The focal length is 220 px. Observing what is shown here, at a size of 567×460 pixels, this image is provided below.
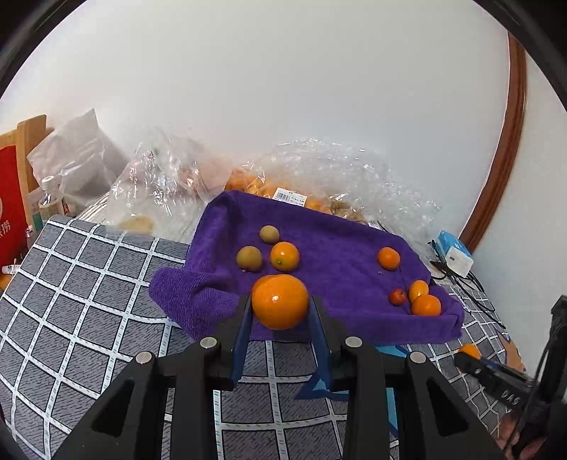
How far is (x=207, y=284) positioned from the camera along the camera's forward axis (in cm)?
15.2

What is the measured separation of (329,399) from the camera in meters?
0.136

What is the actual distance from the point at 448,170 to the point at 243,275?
0.611 metres

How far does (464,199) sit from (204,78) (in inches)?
31.03

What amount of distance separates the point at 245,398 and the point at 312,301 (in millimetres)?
93

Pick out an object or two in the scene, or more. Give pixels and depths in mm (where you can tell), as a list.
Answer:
- orange (280, 301): 106 mm
- bottle (50, 198)
- red box (11, 212)
- grey checked cloth (89, 283)
- small red fruit (398, 296): 247 mm
- purple towel (330, 283): 256 mm

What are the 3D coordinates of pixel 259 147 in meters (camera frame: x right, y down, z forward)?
(-0.044, -0.210, 0.430)

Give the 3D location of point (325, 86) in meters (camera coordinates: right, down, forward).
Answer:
(0.095, -0.333, 0.360)

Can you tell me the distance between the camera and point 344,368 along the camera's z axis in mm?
66

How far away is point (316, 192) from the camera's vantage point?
1.369 feet

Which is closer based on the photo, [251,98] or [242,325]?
[242,325]

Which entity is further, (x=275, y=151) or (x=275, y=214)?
(x=275, y=151)

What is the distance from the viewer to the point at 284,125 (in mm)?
407

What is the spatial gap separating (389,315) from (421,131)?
478 mm

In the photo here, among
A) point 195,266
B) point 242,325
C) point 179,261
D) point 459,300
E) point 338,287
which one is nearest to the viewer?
point 242,325

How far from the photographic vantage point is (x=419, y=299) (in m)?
0.234

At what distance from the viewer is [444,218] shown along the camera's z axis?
0.533 metres

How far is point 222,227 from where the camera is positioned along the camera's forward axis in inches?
9.16
